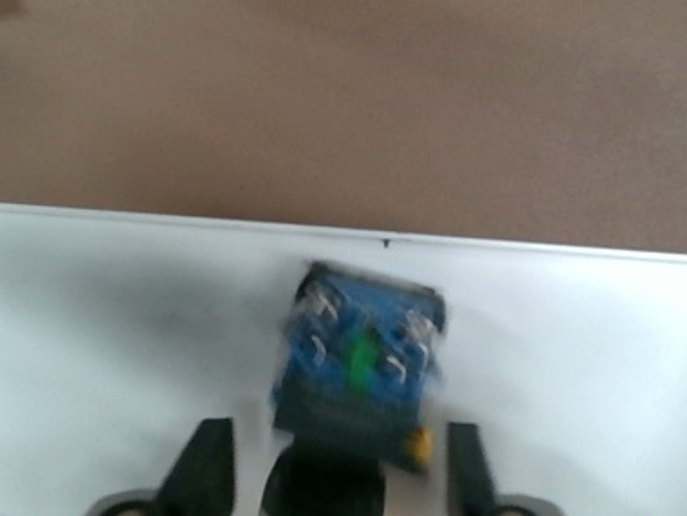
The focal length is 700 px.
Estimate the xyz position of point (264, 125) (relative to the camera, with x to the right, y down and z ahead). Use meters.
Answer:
(-0.045, -0.077, 0.405)

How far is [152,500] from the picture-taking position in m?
0.127

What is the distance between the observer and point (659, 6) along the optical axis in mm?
358

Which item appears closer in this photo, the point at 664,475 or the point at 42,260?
the point at 664,475

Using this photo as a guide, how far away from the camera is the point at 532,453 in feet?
0.614

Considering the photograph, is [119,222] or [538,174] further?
[538,174]

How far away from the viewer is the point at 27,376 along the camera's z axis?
215 millimetres

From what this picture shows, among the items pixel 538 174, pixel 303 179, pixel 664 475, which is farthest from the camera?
pixel 303 179

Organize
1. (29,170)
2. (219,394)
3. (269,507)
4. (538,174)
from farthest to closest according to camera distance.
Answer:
(29,170) → (538,174) → (219,394) → (269,507)

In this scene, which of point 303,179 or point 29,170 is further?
point 29,170

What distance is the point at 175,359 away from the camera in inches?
8.04

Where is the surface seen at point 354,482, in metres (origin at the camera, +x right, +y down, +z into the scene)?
(0.003, 0.049, 0.158)

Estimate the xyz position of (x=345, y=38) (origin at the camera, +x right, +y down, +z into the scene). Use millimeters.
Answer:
(1, -125, 391)

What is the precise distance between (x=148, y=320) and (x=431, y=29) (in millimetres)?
253

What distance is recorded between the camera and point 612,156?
370mm

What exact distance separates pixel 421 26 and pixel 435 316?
0.253 metres

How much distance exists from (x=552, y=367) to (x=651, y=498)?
4.2cm

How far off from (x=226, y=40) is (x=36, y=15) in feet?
0.399

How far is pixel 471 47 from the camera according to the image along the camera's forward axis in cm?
37.9

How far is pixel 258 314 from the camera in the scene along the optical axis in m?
0.195

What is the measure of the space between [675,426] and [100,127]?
36.0 centimetres

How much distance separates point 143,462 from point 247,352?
4.8 cm

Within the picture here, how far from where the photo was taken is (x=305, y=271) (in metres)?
0.187
